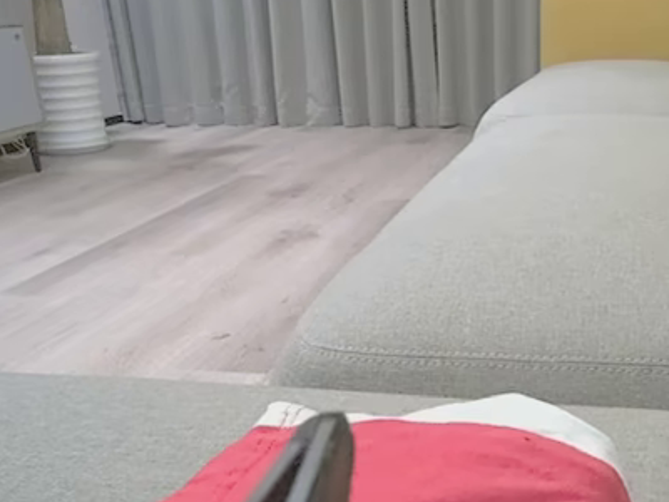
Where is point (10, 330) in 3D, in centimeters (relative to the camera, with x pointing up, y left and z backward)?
(-16.0, 60.3, -171.5)

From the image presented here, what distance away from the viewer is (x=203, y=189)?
2826mm

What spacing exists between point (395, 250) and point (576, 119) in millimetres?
773

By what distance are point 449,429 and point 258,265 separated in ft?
5.699

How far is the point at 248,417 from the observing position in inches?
17.13

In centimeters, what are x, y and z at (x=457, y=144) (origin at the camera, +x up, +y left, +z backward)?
(41.5, -48.4, -330.8)

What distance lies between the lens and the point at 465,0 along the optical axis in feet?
12.022

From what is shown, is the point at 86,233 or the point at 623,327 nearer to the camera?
the point at 623,327

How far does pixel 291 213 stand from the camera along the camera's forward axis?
2.446 meters

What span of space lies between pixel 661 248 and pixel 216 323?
1.082 meters

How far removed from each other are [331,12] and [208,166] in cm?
112.1

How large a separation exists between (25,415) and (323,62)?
361.3cm

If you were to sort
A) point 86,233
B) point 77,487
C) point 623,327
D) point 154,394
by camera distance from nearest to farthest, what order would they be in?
1. point 77,487
2. point 154,394
3. point 623,327
4. point 86,233

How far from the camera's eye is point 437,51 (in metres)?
3.767

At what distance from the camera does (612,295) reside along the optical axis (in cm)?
61.7

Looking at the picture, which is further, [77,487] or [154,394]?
[154,394]

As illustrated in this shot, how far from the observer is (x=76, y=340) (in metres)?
1.628

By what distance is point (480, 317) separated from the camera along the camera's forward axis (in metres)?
0.621

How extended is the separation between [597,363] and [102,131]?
326.3cm

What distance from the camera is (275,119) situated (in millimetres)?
4104

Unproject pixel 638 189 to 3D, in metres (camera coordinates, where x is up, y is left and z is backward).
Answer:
(0.072, -0.338, -0.903)

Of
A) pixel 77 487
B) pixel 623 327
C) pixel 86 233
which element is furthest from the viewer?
pixel 86 233
